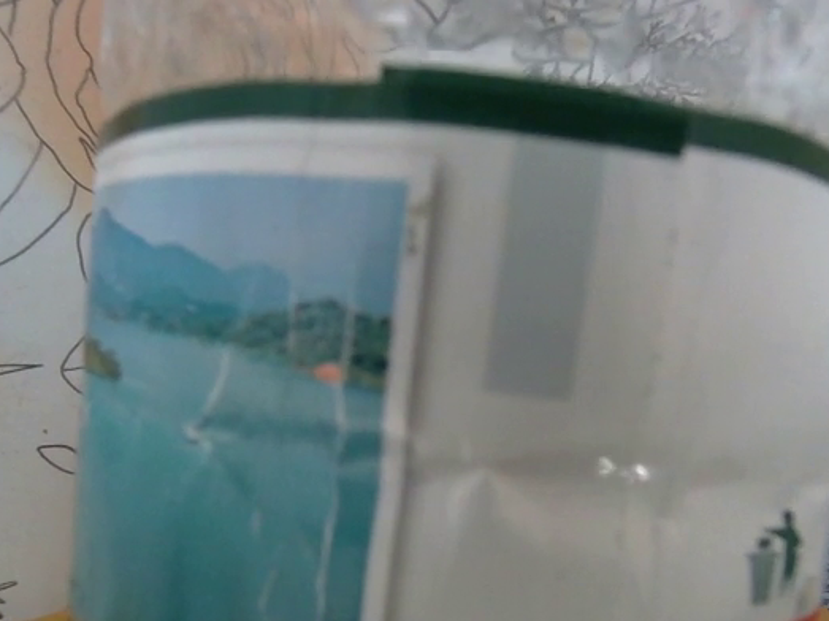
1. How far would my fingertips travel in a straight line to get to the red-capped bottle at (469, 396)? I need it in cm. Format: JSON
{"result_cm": 5.8}
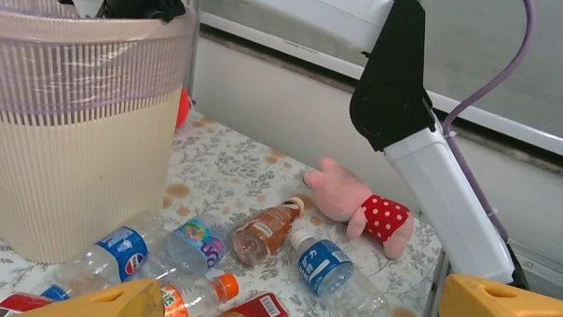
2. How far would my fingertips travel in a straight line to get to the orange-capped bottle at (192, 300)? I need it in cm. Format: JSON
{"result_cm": 33.8}
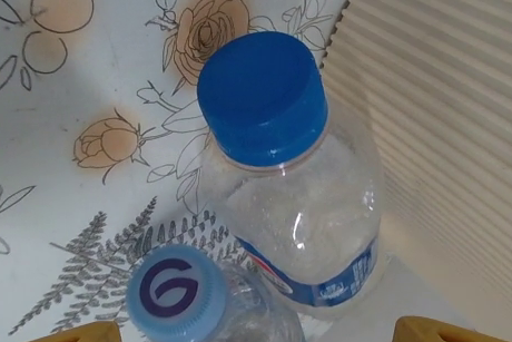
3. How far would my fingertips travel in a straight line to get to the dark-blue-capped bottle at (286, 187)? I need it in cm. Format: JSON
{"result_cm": 4.8}
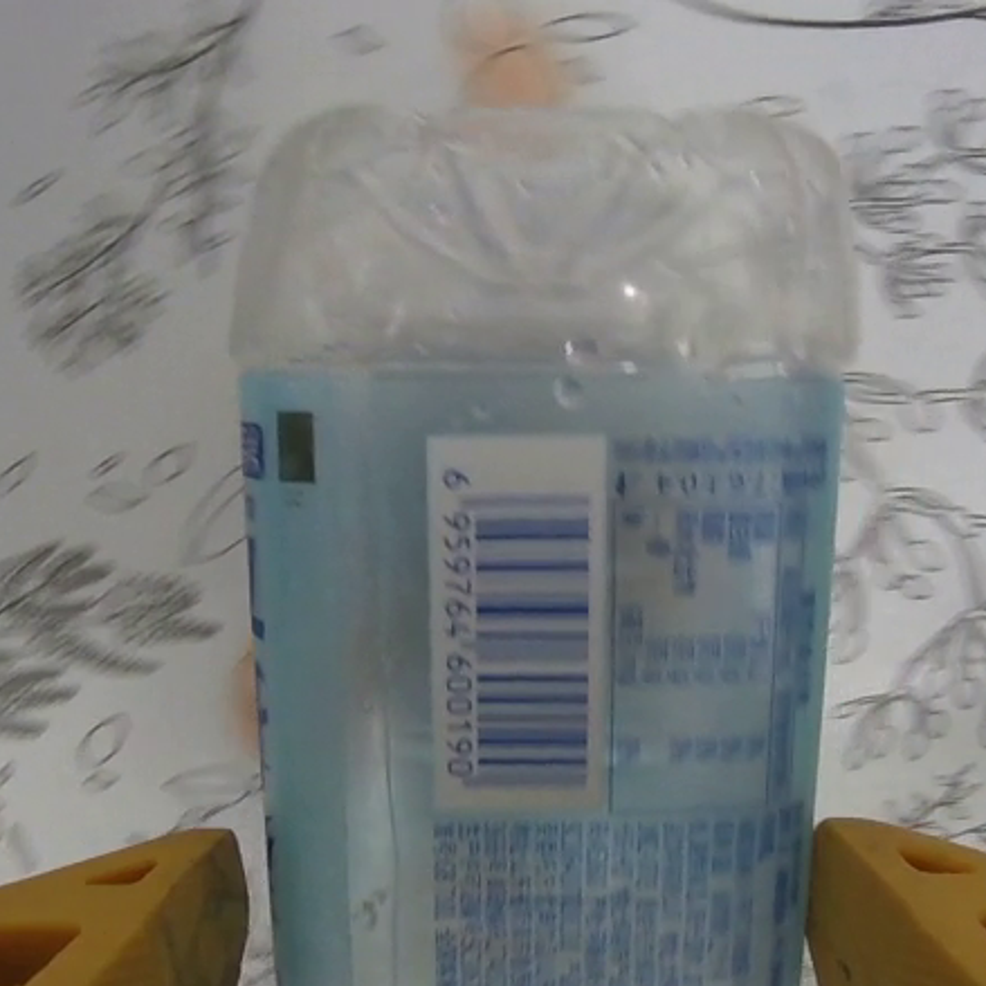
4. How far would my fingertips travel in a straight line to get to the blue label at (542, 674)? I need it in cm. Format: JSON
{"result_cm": 2.9}
